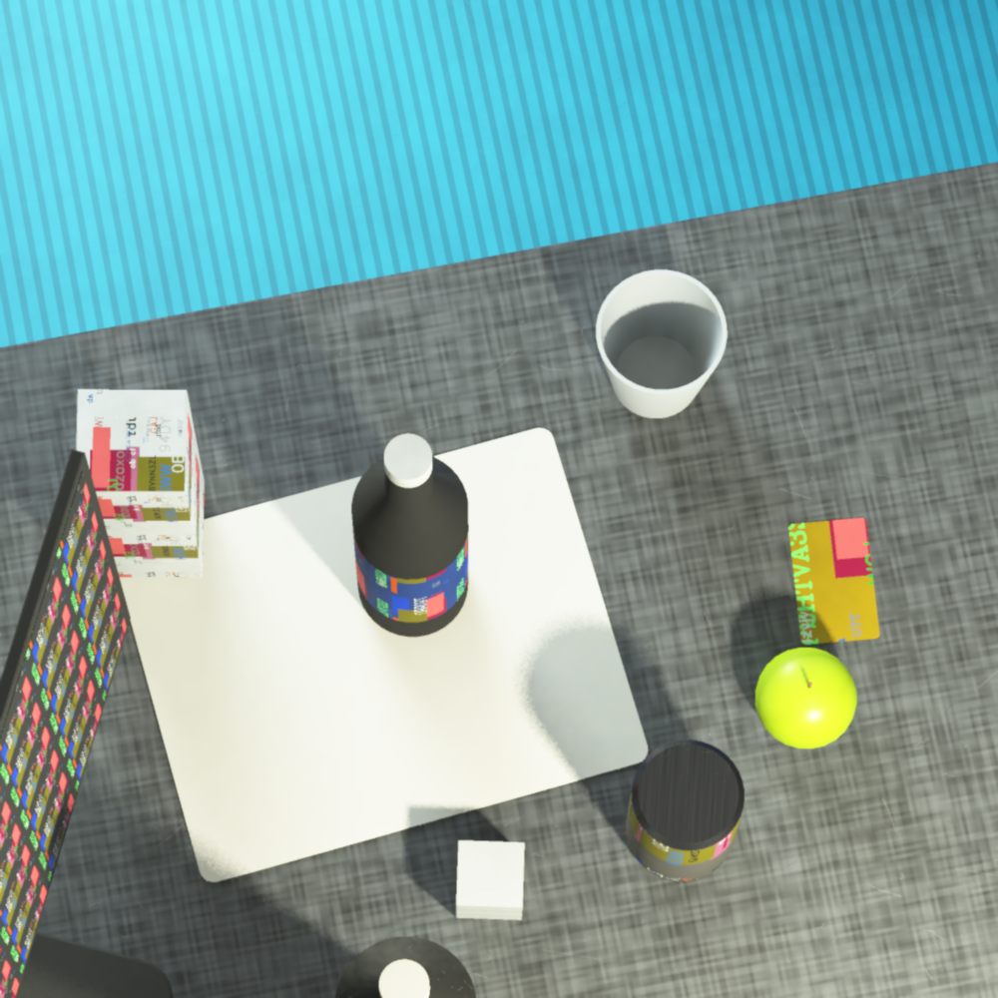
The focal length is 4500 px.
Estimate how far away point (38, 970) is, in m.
3.00
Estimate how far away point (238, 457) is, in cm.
311.2
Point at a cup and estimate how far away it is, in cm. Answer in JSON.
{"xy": [660, 340], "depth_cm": 313.4}
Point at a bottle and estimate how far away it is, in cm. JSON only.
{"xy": [411, 540], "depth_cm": 287.8}
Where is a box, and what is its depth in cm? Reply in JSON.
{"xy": [146, 479], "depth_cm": 288.6}
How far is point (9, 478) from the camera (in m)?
3.11
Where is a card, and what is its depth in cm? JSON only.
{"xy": [833, 581], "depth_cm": 309.0}
